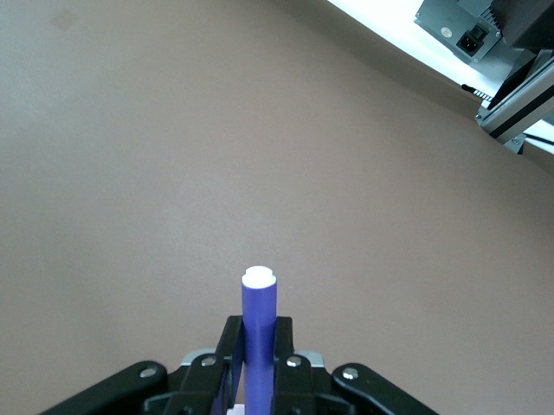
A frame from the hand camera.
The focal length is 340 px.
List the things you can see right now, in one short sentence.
I see my black gripper fingers, a purple pen-like object with a white end, a plain beige-grey surface, and metal equipment with a black socket.
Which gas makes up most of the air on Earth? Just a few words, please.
Nitrogen, about 78 percent
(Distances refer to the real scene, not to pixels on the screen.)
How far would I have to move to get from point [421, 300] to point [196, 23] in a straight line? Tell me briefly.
About 0.435 metres.
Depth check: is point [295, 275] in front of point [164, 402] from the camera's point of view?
No
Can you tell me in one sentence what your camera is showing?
My black gripper is holding a purple marker-like stick with a white end upright against a plain beige-grey surface, with some metal equipment in the top right corner.
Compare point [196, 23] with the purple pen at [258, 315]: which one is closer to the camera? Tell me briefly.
Pretty sure it's the purple pen at [258, 315].
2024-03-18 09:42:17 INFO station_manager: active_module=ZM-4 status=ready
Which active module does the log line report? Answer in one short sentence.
The active module is ZM-4.
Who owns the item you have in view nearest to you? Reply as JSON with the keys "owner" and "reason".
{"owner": null, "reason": "I can't tell who owns it from the picture."}
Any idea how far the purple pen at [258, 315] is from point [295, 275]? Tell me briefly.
About 0.201 metres, straight-line.
